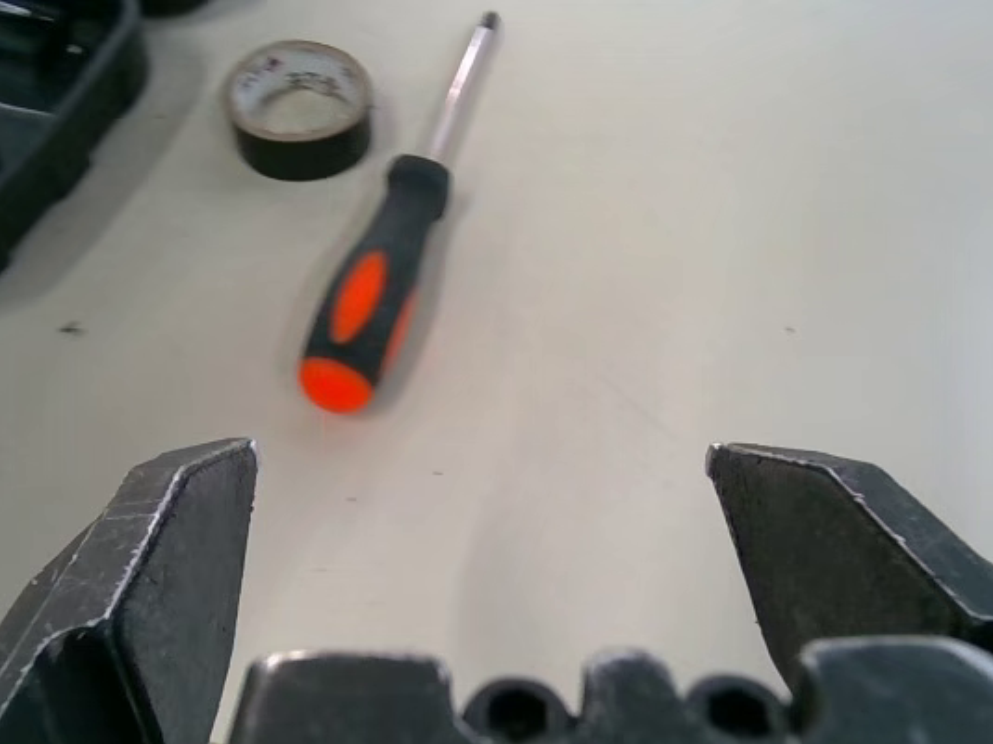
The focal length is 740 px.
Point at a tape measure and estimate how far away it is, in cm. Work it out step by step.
Position in the image: (299, 93)
Edges: (227, 110), (368, 110)
Size in pixels = 368 - 227 = 141 px
True size ≈ 4.9 cm
Depth = focal length · true size / size in pixels = 740 · 4.9 / 141 = 25.7 cm
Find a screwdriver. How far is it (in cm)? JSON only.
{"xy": [361, 323], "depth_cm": 21.2}
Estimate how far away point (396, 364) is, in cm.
23.0
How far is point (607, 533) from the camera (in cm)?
21.0
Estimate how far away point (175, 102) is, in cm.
27.4
